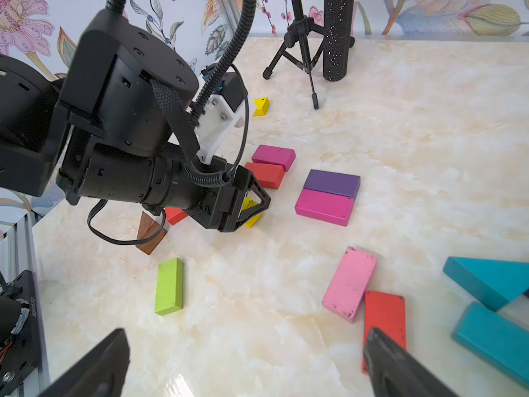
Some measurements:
1. In gripper-forward terms, how far away is the small red block at column 269, row 173 from the tips? A rough figure will do.
around 26 cm
2. In gripper-forward terms, how far away is the pink block at column 355, row 269 from the tips? A rough figure will do.
around 12 cm
3. Does the pink block at column 355, row 269 sit on the left-hand side of the gripper in this picture? (yes/no)
no
4. The small red block at column 269, row 173, relative to the gripper: left side or right side?
right
